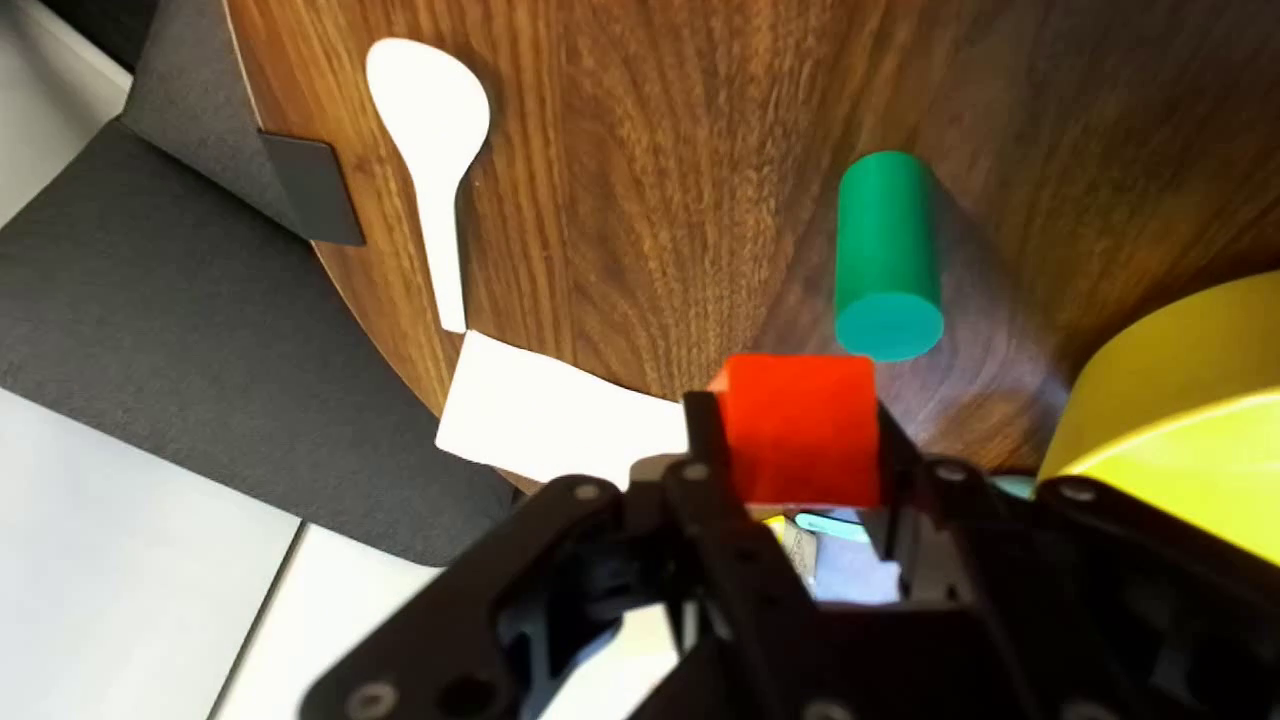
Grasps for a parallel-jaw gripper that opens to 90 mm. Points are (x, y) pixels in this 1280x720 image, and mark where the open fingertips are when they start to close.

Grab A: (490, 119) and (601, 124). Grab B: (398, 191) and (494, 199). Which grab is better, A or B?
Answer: B

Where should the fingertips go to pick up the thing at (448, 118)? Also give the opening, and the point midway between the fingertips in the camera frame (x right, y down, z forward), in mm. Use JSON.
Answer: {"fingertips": [[396, 190], [494, 205]], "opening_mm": 37, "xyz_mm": [-73, -60, 268]}

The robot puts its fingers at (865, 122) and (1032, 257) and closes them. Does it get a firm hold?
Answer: No

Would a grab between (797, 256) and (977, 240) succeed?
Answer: Yes

